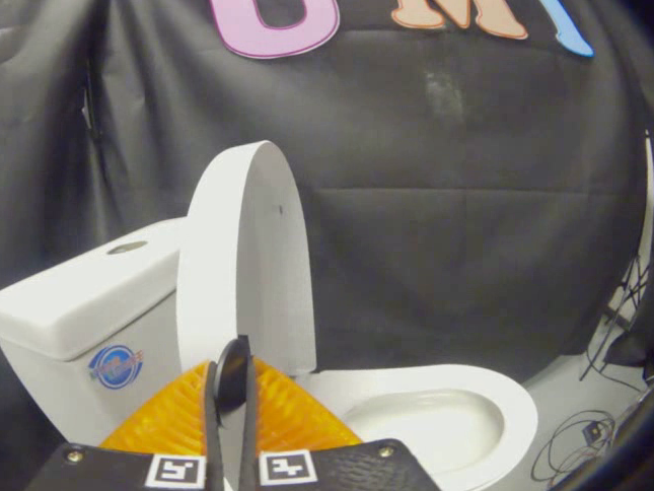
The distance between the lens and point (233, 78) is 63.0 centimetres.
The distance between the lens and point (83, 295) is 17.3 centimetres.
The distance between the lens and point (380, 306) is 76.4 centimetres.
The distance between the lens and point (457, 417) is 46.7 centimetres.
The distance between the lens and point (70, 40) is 39.7 centimetres.
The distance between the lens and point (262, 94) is 63.9 centimetres.
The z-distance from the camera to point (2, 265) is 32.7 centimetres.
